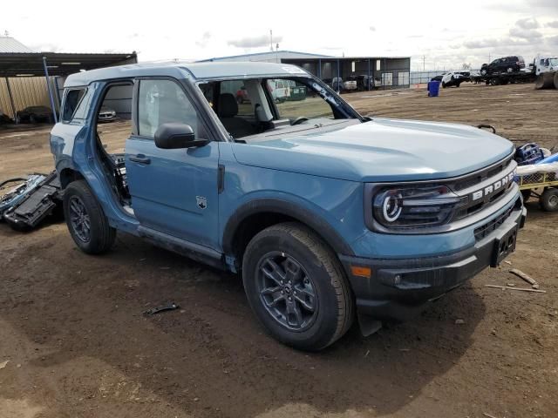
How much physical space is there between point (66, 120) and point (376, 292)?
4.23m

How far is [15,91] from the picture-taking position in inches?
1385

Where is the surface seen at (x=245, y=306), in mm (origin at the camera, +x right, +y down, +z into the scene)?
(-278, 812, 3947)

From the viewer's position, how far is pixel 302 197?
2.89 meters

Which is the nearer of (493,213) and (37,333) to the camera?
(493,213)

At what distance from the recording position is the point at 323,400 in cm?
276

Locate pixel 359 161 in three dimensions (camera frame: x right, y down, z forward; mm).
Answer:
(467, -275, 2760)

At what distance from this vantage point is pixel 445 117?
57.3ft

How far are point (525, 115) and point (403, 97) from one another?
1833 cm

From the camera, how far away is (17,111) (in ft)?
112

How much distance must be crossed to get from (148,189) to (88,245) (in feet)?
5.17

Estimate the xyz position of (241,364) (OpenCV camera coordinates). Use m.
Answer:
(-0.24, 1.03, 3.14)

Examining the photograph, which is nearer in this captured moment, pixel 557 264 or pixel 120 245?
pixel 557 264

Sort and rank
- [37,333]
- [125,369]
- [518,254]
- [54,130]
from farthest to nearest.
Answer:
1. [54,130]
2. [518,254]
3. [37,333]
4. [125,369]

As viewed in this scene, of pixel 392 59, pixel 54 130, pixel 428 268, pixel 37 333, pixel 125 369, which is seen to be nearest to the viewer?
pixel 428 268

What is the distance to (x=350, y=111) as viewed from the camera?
182 inches

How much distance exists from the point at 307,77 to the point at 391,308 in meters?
2.73

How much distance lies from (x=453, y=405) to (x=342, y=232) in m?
1.14

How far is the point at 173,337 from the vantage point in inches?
139

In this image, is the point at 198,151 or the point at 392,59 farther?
the point at 392,59

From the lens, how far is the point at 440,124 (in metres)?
4.02

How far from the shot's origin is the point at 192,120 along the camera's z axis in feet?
12.2

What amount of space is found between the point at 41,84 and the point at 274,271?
39.4 meters
